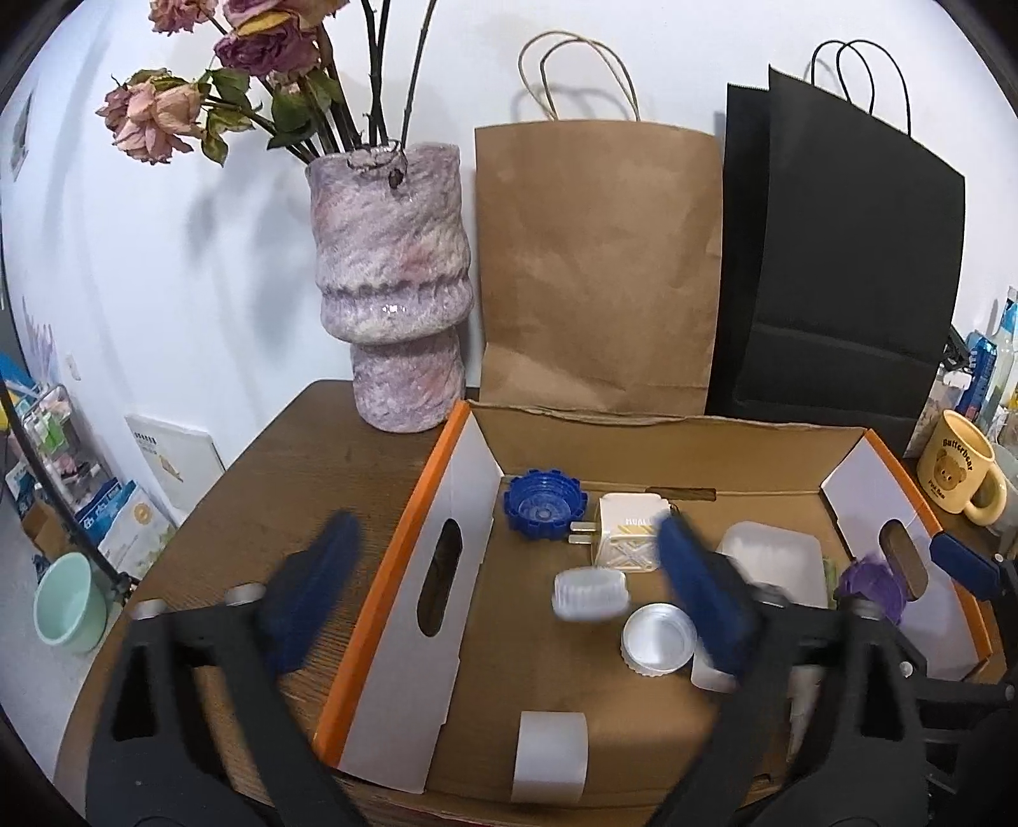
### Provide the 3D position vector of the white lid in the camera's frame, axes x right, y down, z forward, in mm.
(44, 99, 185)

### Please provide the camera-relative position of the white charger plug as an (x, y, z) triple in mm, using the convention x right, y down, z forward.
(65, 68, 195)

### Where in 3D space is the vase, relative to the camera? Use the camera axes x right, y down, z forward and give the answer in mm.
(-79, -85, 253)

